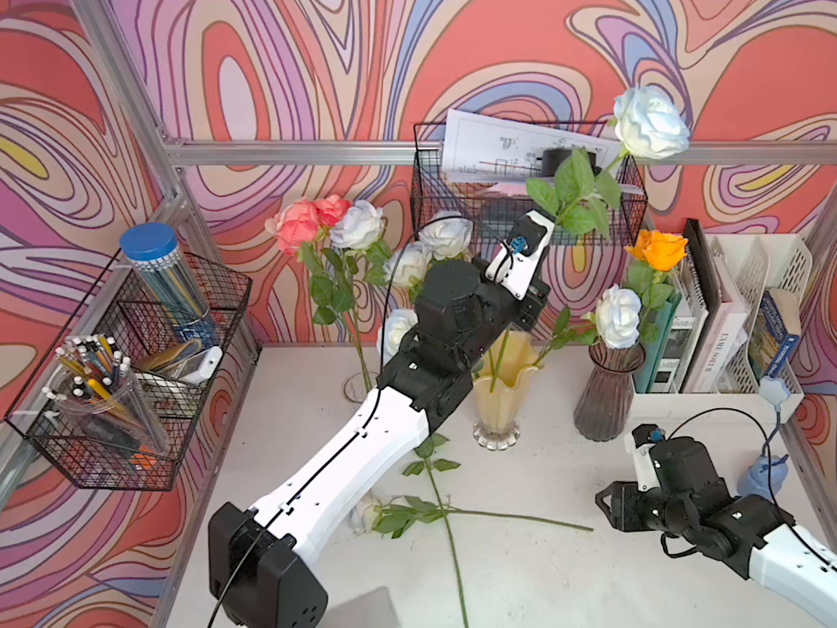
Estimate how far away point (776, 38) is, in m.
0.807
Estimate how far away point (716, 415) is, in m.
0.726
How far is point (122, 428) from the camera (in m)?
0.681
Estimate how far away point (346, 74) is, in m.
0.842
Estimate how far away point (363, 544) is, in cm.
91.9
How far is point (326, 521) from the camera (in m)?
0.474
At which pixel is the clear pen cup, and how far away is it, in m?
(95, 391), 0.588 m
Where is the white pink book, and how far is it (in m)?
(732, 322), 0.924 m
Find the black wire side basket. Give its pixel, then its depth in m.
(116, 403), 0.627 m
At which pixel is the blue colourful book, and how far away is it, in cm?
(774, 339), 101.7 cm
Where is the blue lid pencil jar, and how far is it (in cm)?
(152, 251), 70.6 cm
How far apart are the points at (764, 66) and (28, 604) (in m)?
1.270
